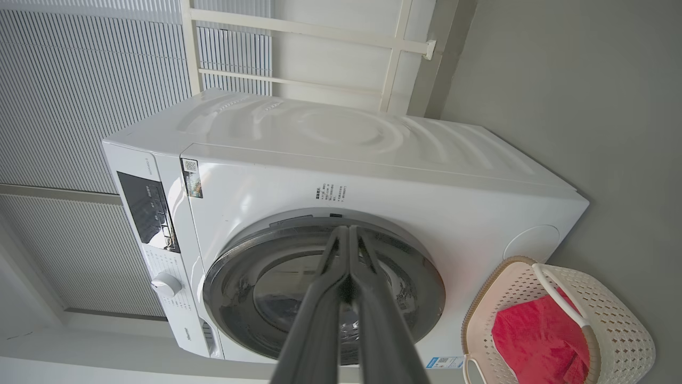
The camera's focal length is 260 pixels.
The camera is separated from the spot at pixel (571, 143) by 543 mm.
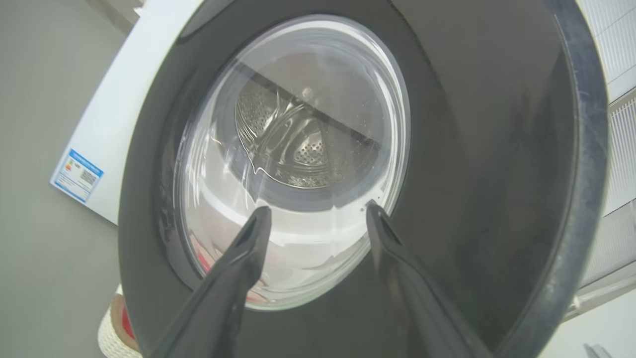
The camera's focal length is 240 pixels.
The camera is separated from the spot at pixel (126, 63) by 369 mm.
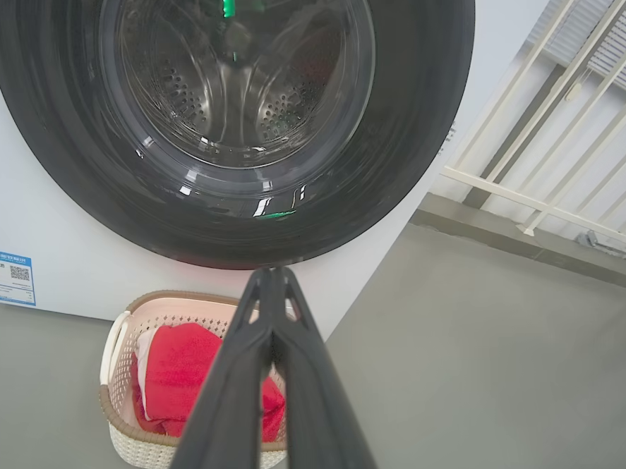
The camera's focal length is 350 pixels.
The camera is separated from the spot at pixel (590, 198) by 1857 mm.
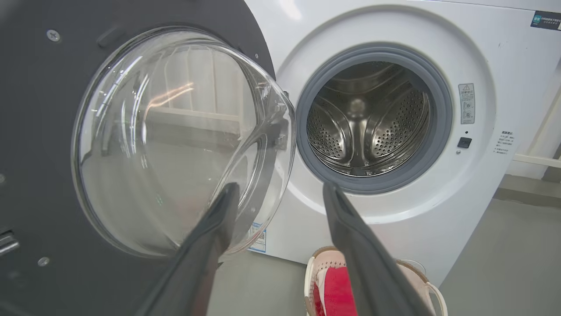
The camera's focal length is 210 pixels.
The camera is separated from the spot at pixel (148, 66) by 209 mm.
